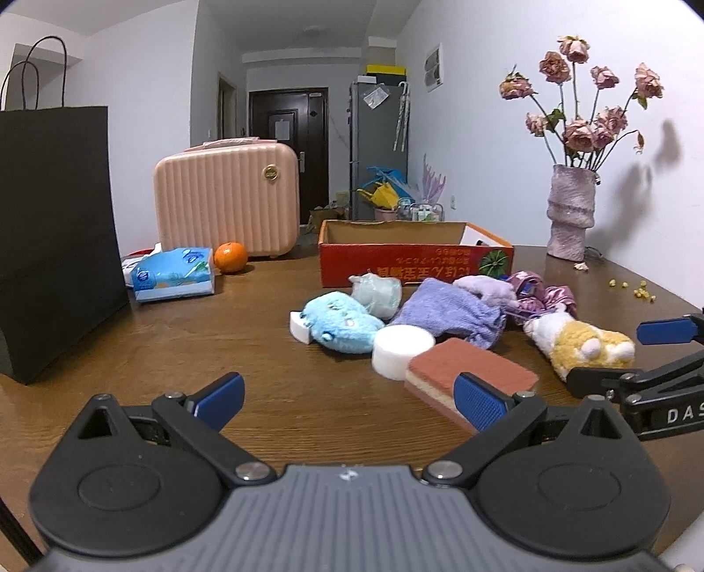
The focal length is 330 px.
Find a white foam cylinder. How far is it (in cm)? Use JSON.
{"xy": [403, 350], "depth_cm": 29.1}
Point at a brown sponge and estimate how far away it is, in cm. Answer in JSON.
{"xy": [465, 358], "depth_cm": 27.3}
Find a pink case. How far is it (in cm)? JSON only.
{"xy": [227, 200], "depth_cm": 59.6}
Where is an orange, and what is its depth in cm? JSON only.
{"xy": [231, 258], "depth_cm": 56.6}
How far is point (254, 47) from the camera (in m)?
3.408
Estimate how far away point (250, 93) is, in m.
4.045
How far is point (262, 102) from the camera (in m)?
4.128
